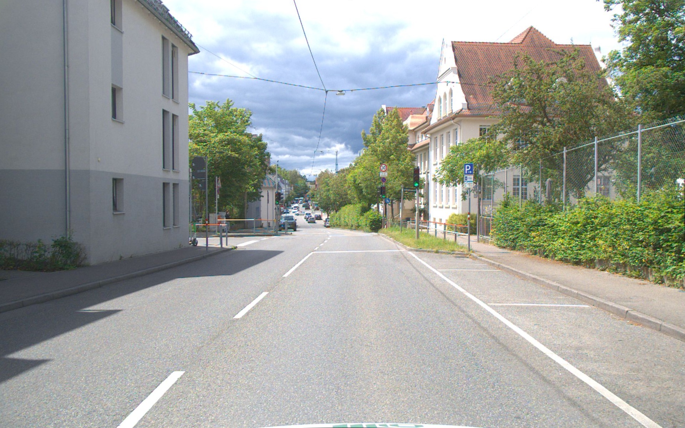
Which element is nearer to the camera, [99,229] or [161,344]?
[161,344]

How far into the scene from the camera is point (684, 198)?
1153cm

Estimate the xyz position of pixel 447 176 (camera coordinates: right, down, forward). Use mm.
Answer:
(6326, -2105, 36819)

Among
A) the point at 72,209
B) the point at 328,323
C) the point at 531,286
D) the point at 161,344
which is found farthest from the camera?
the point at 72,209

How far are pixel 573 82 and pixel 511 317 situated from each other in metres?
11.0

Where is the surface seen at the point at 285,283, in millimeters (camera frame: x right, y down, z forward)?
(-1444, 1602, 13387)

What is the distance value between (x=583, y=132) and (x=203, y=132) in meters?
34.2

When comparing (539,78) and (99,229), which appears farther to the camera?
(539,78)

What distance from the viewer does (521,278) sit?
14497 mm

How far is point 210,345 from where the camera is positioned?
267 inches

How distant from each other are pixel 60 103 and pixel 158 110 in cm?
599

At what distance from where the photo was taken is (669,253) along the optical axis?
11548 mm

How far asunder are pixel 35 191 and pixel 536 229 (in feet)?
52.3

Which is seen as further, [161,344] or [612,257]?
[612,257]

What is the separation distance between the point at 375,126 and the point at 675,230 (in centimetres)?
6464

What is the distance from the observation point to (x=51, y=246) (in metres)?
14.9

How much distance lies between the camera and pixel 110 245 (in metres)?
18.1

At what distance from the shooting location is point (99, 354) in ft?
21.2

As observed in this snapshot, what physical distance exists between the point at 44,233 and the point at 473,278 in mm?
12332

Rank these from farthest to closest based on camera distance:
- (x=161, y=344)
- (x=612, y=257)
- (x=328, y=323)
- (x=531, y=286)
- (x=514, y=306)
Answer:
(x=612, y=257) → (x=531, y=286) → (x=514, y=306) → (x=328, y=323) → (x=161, y=344)

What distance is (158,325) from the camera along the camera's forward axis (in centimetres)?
823

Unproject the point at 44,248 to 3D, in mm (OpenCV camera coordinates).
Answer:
(-7872, 945, 14918)

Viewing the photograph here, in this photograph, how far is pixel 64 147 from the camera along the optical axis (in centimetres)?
1681
